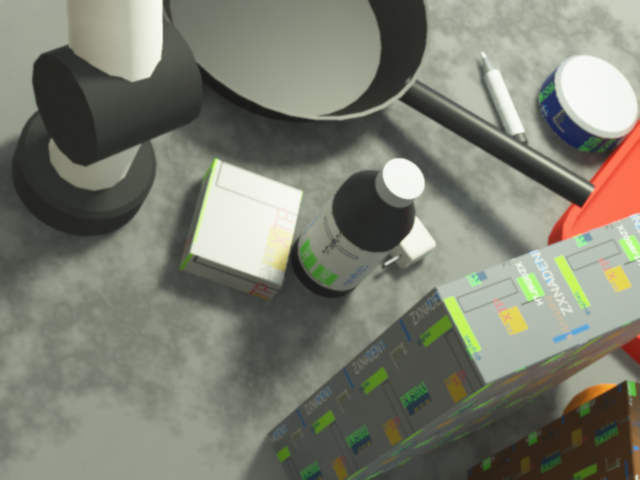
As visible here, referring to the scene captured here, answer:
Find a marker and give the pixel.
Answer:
(502, 101)

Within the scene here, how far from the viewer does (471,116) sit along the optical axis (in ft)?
3.142

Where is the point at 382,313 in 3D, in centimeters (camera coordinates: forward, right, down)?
(91.1, 4.7, 5.6)

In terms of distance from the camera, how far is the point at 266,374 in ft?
2.794

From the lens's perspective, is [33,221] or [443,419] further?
[33,221]

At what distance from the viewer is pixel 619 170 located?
1.067 metres

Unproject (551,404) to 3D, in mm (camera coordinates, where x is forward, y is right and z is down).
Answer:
(933, 180, 128)

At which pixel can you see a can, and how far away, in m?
(588, 104), 1.042 m

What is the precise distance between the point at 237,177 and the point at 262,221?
3.8cm

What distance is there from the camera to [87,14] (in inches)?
27.57

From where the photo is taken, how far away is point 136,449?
0.792 m

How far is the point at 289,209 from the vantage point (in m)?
0.886

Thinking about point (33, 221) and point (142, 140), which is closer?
point (142, 140)

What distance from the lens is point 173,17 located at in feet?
3.124

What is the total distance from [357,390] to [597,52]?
0.548 meters

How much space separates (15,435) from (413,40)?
462 mm

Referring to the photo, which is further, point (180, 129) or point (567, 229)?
point (567, 229)

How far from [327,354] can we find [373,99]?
0.219m

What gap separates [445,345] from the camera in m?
0.624
